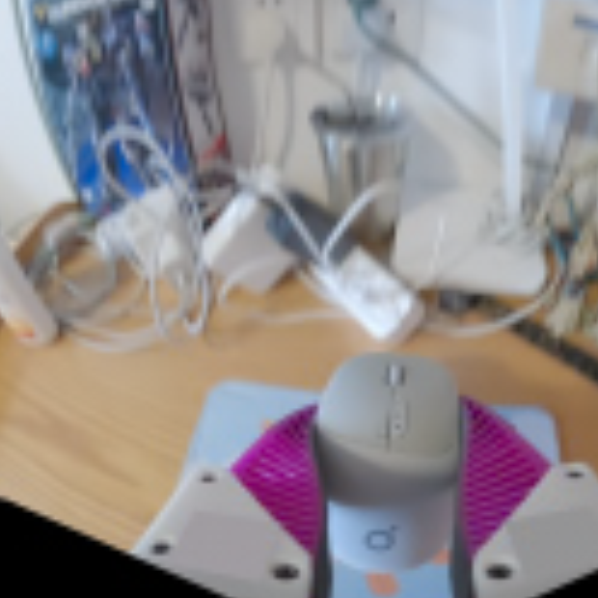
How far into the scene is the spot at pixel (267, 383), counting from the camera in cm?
32.4 cm
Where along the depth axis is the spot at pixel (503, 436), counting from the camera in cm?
11.6 cm
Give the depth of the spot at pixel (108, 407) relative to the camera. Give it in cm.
32.2 cm
